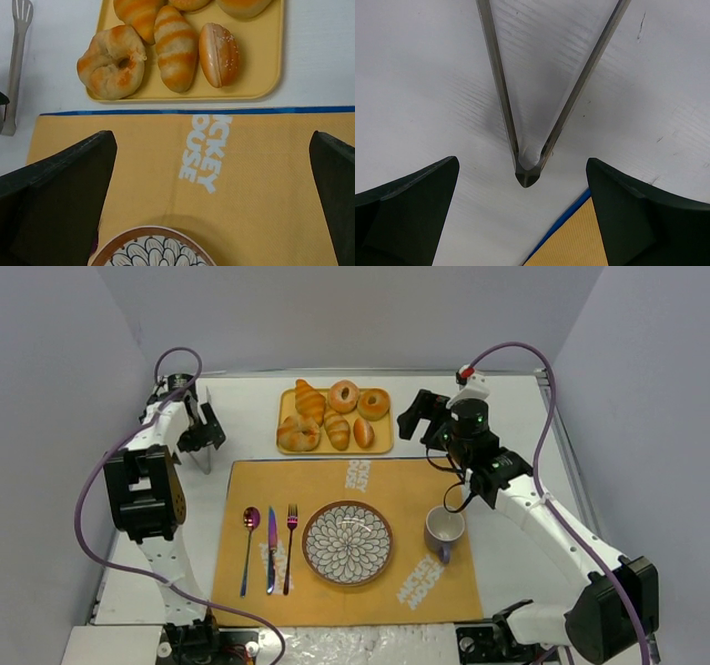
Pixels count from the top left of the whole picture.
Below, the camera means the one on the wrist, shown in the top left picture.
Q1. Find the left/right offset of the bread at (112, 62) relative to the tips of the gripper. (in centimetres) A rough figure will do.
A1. 14cm left

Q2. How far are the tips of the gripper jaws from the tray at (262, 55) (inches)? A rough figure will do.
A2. 11in

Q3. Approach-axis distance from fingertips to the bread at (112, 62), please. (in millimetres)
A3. 259mm

